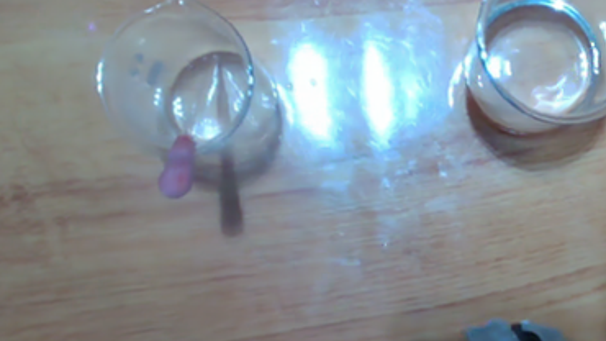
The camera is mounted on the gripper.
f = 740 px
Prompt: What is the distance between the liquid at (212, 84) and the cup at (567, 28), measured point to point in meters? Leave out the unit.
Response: 0.207

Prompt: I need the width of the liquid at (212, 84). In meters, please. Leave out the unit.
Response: 0.043

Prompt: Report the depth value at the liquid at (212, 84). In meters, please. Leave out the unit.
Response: 0.432

